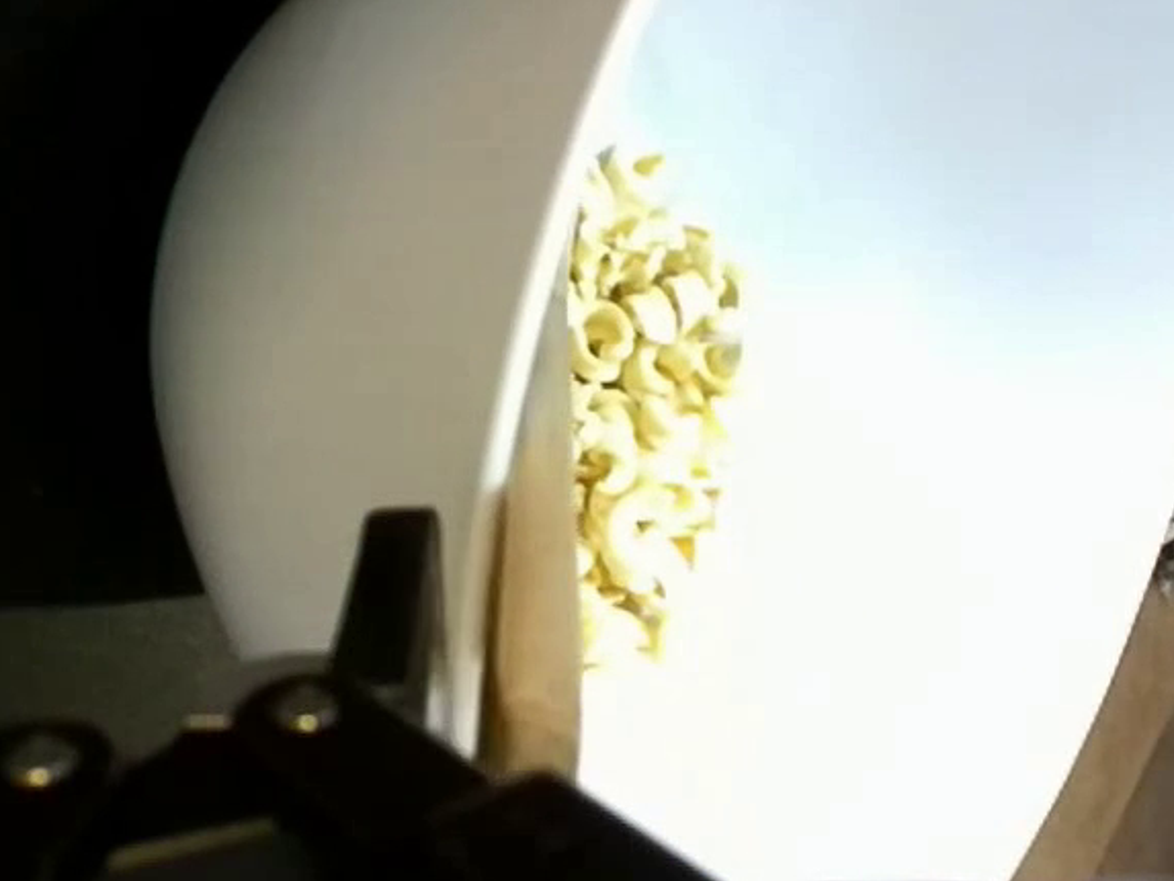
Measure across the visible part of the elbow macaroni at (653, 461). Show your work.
Real span ≈ 13.6 cm
Opposite edges: (653, 156), (653, 660)
Span in the image = 660 − 156 = 504 px
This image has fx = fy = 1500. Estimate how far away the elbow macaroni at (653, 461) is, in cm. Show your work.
Depth = focal length × real span / span in the image = 1500 × 13.6 / 504 = 40.5 cm
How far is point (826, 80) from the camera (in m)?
0.385
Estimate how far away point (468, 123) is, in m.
0.193
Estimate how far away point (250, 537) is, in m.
0.230
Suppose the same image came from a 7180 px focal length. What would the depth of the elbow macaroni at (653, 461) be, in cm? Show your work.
Depth = focal length × real span / span in the image = 7180 × 13.6 / 504 = 193.7 cm
